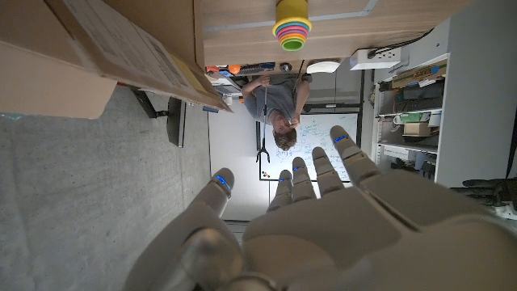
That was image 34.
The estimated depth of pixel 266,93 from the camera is 166.6 centimetres.
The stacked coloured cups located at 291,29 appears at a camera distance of 37.3 centimetres.
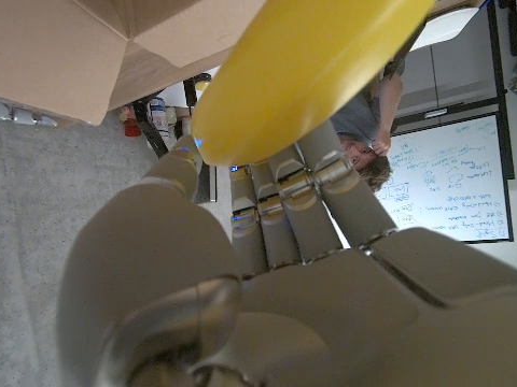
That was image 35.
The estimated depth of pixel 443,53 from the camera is 207.1 centimetres.
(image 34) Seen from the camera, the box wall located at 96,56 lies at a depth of 11.2 centimetres.
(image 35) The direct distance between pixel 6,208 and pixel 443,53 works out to 278.4 centimetres.
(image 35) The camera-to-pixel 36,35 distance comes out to 20.1 centimetres.
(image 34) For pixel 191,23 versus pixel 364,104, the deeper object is pixel 364,104.
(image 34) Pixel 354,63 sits 64.5 centimetres from the camera.
